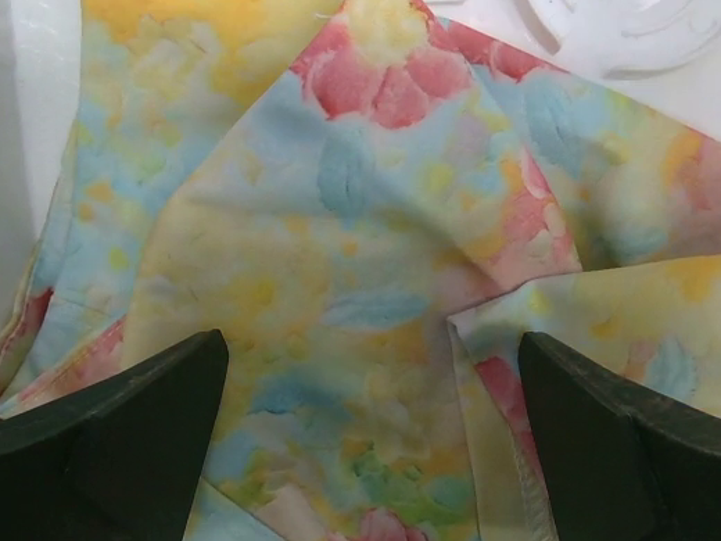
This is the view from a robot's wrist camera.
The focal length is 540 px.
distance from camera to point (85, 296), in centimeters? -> 17 cm.
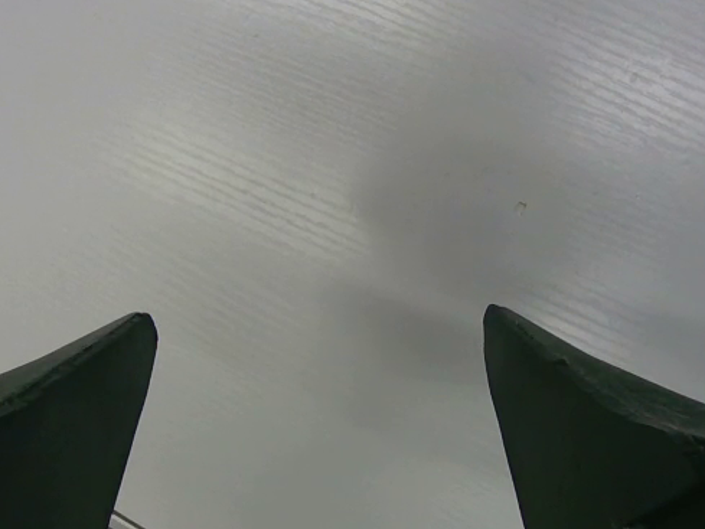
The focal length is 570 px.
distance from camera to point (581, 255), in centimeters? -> 20 cm.
